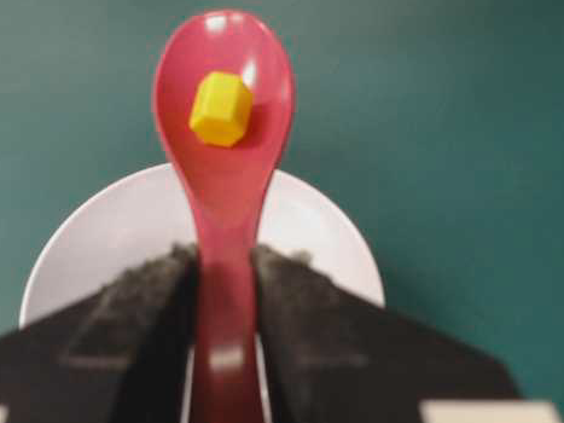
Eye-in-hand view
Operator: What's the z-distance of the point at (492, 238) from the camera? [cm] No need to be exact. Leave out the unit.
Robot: 43
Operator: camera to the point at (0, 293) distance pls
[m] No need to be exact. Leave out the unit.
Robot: 0.41
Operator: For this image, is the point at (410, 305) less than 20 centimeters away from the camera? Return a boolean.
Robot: false
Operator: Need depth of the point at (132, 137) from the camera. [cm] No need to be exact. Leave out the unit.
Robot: 47
